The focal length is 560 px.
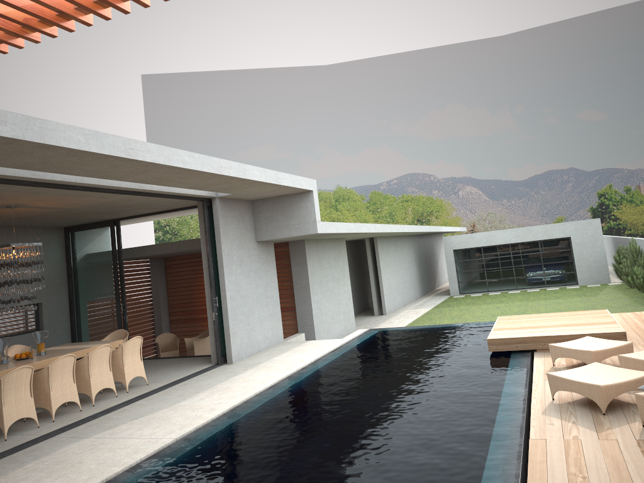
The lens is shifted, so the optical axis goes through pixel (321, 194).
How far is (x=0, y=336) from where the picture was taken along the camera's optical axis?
11.7 meters

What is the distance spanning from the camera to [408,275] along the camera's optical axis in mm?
25307

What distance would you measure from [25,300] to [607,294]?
1851 cm

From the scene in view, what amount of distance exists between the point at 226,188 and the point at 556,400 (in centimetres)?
630

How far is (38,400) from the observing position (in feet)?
25.6

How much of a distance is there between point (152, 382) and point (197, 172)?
415 centimetres

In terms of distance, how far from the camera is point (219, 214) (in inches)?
437

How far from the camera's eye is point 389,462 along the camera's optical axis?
193 inches

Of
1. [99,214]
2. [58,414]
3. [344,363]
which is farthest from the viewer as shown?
[99,214]

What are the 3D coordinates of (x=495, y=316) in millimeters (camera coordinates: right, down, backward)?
(5473, 3813, -17490)

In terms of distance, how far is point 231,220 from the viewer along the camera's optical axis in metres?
11.5

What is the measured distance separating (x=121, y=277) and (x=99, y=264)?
0.67 metres

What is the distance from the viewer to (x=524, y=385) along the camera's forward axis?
6.90 metres

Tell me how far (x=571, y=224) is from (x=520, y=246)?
7.80 feet

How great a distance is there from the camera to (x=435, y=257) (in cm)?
3220

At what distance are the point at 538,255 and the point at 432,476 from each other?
22.2m

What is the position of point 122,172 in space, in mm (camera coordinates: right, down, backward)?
(-2648, -303, -7369)

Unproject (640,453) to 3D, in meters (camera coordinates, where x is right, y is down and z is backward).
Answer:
(2.56, 2.08, -4.47)

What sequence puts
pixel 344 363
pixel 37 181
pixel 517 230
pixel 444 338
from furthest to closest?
pixel 517 230 > pixel 444 338 > pixel 344 363 > pixel 37 181

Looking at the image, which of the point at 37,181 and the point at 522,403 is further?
the point at 37,181

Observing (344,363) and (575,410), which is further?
(344,363)

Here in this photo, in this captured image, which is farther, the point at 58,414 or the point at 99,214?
the point at 99,214

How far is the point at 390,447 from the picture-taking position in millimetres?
5280
